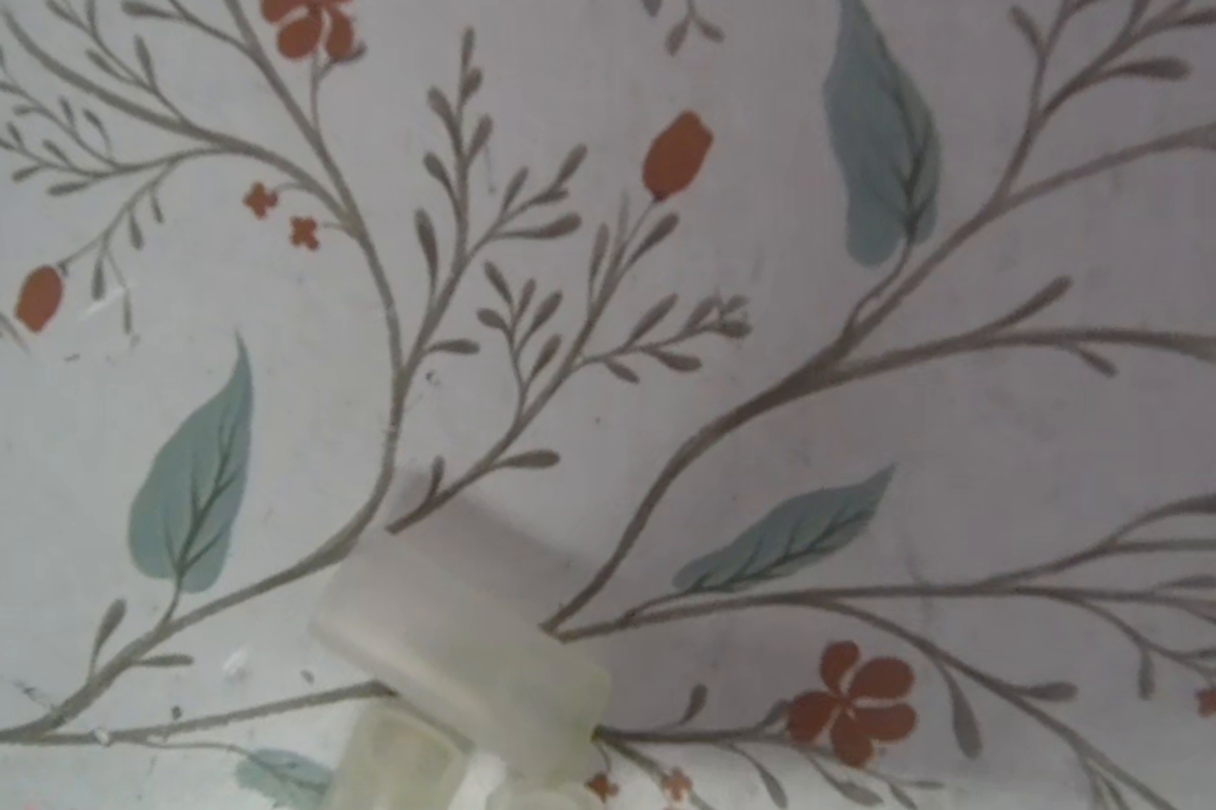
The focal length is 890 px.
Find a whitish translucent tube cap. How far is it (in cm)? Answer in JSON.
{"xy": [404, 619], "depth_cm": 11.6}
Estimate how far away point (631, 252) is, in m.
0.111
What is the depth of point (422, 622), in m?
0.115
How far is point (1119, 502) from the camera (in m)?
0.109
